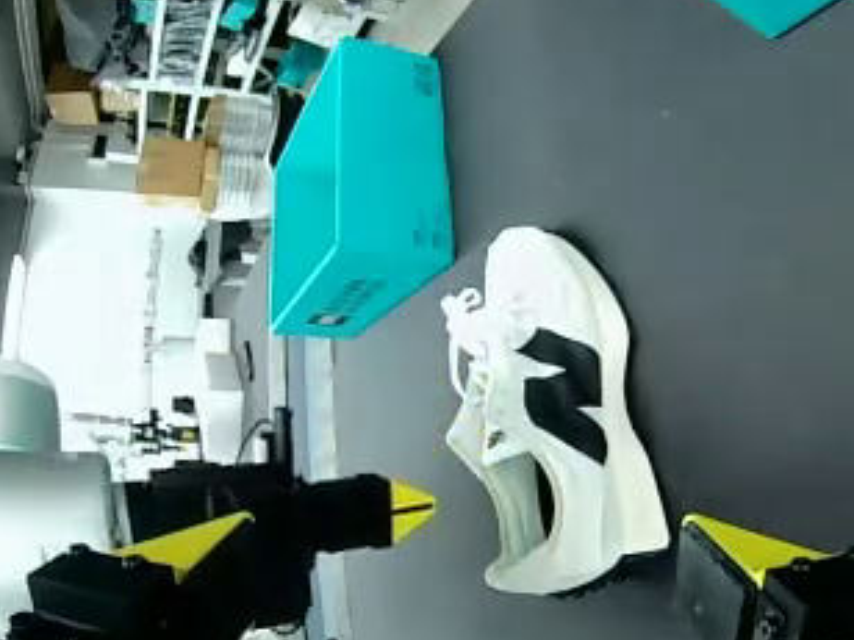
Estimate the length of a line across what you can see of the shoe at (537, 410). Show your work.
Physical size ≈ 12.4 cm
Endpoints: (453, 427), (624, 393)
Size in the image = √((624 - 453)² + (427 - 393)²) = 174 px
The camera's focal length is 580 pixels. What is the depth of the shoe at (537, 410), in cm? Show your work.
Depth = focal length · physical size / size in the image = 580 · 12.4 / 174 = 41.3 cm
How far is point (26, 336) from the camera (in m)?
3.803
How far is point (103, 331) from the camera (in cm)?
412.3
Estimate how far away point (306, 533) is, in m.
0.308
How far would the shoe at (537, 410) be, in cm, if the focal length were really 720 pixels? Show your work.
Depth = focal length · physical size / size in the image = 720 · 12.4 / 174 = 51.3 cm
